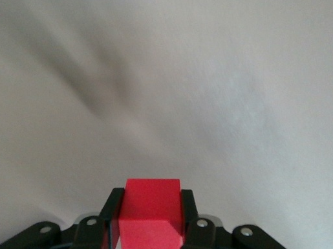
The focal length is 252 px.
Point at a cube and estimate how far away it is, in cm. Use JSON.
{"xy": [151, 219], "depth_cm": 12.8}
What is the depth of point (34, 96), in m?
0.224
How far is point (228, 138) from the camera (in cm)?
25.8
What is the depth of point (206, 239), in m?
0.103
